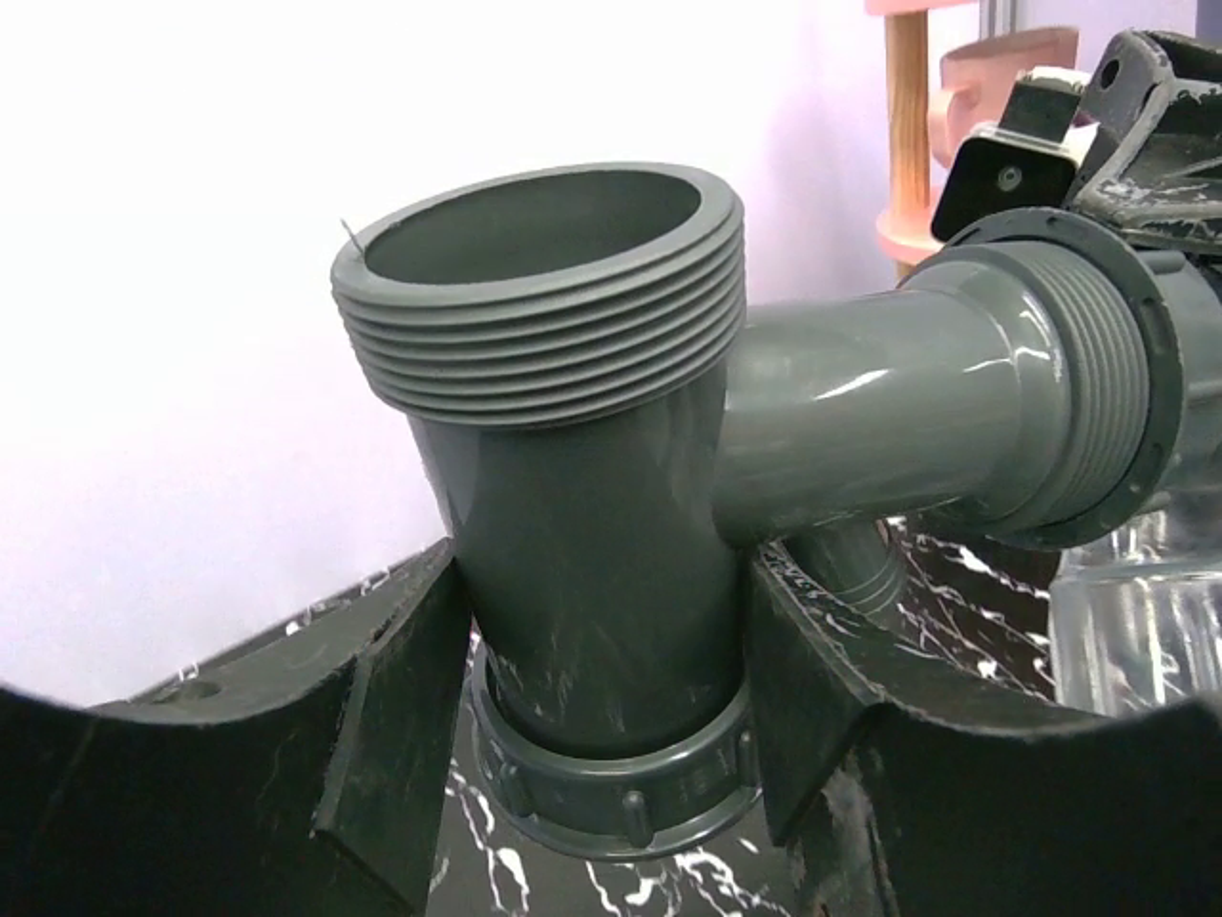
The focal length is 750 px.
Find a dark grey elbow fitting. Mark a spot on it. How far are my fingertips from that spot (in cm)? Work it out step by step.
Where the fingertips would meet: pixel (604, 562), depth ≈ 14.9 cm
Dark grey elbow fitting: pixel (548, 316), depth ≈ 8.2 cm
Ahead = object depth − fingertip depth = 8.2 − 14.9 = -6.7 cm
Right of the fingertips ≈ -0.5 cm
Down from the fingertips ≈ -3.6 cm
Straight-line distance = √(ahead² + right² + down²) = √((-6.7)² + (-0.5)² + (-3.6)²) = 7.6 cm
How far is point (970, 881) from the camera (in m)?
0.058
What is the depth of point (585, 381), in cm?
8.6
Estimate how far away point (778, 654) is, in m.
0.111
